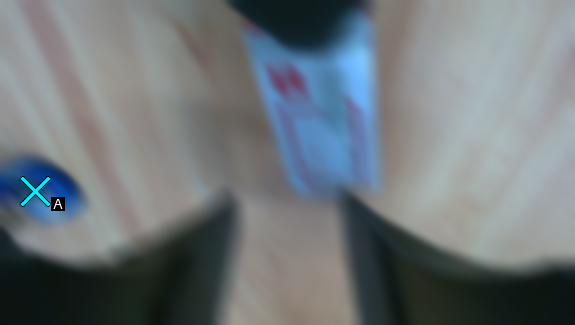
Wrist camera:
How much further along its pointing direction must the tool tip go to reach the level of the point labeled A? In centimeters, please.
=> 1.0
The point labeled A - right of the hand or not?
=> no
